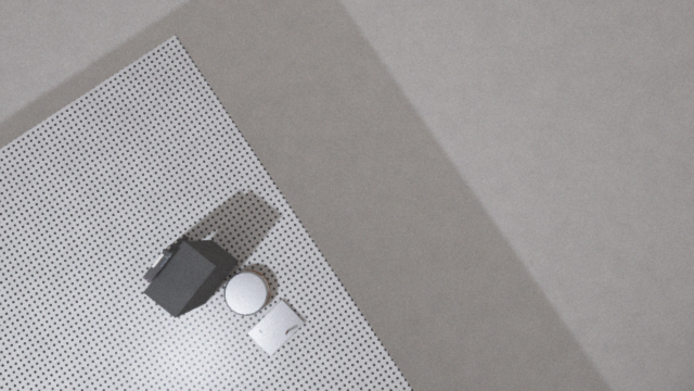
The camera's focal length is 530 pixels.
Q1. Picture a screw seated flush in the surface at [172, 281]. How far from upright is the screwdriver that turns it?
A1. 0°

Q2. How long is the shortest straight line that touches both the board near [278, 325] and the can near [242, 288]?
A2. 13 mm

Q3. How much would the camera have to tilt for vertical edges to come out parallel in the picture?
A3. 86°

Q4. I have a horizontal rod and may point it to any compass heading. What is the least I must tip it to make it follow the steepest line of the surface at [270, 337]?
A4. 0°

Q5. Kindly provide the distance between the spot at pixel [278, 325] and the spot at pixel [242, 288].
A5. 101 mm

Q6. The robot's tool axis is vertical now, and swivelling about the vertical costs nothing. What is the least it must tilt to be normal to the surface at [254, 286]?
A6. 0°

